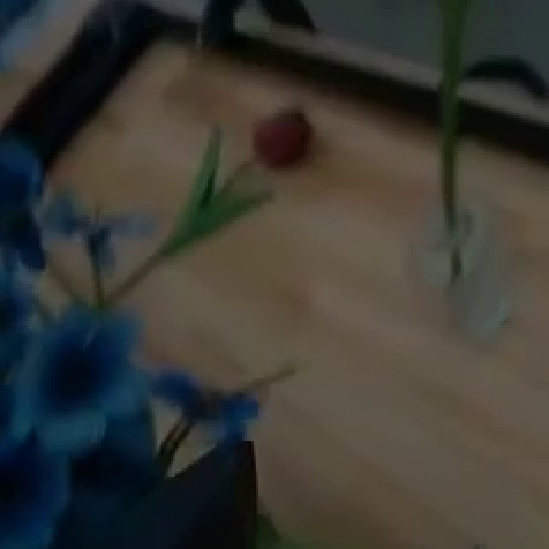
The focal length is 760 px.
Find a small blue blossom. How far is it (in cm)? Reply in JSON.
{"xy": [77, 381], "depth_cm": 17.7}
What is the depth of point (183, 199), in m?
0.60
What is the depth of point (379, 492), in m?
0.43
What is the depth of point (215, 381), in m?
0.51
